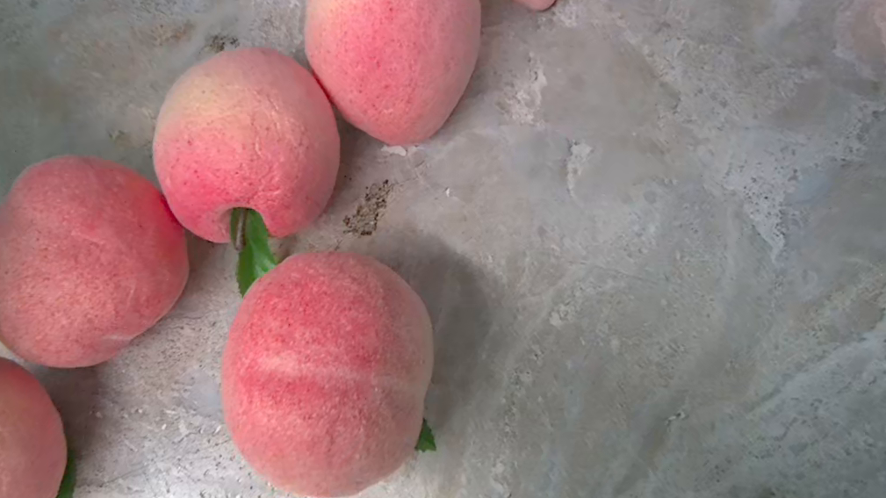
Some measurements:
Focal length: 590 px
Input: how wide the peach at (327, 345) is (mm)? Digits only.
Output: 67
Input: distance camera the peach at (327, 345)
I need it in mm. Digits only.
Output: 181
